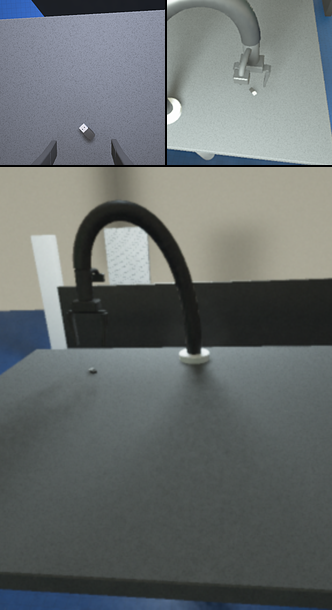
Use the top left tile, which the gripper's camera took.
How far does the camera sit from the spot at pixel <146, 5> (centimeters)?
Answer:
66.8 centimeters
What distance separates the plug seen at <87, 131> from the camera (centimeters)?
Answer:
22.4 centimeters
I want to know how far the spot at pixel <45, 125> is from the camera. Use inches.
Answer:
9.4 inches
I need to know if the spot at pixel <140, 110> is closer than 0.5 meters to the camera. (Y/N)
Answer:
Y
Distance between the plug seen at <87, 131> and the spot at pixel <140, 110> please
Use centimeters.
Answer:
11.0 centimeters
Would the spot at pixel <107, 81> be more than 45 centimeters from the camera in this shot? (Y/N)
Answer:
N
